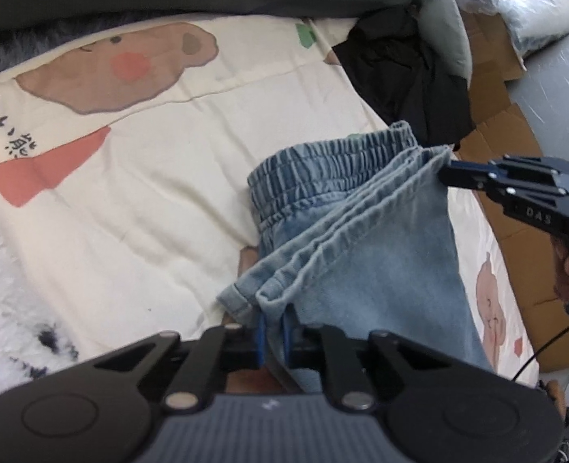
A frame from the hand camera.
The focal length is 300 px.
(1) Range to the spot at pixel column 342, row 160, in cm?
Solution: 22.4 centimeters
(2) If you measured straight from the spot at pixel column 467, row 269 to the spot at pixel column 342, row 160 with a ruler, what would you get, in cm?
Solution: 33.9 centimeters
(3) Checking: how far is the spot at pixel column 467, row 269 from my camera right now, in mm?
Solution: 418 millimeters
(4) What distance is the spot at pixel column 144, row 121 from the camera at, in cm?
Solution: 19.9 centimeters
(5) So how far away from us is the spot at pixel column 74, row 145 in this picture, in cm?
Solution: 16.3 centimeters
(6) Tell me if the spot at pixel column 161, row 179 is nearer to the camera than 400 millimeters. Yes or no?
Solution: yes
